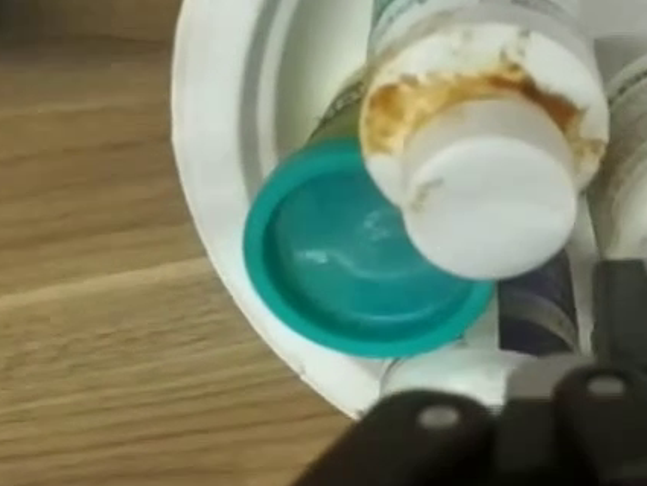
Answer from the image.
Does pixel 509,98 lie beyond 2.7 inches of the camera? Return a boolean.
True
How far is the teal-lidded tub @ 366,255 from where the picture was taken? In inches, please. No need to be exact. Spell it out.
Nine inches.
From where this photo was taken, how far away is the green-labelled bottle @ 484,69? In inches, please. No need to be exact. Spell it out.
Seven inches.
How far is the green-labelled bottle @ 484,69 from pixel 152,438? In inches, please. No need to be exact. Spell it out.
Eight inches.
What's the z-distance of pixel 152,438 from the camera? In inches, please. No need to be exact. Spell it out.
Fourteen inches.
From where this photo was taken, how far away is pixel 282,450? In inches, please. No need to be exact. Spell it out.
Fourteen inches.
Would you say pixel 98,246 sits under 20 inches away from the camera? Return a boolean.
True
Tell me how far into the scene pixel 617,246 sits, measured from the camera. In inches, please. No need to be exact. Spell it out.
Seven inches.
